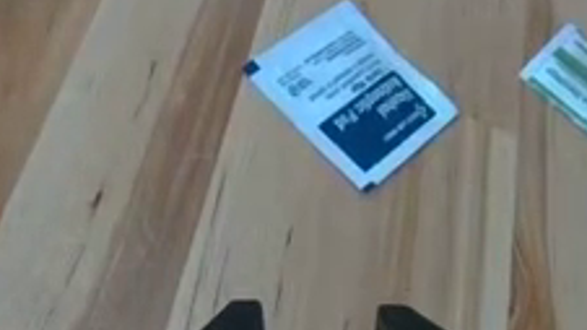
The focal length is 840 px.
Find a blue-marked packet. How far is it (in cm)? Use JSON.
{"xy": [336, 79], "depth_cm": 24.8}
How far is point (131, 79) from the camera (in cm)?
22.4
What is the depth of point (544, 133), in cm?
26.5
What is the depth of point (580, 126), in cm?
27.3
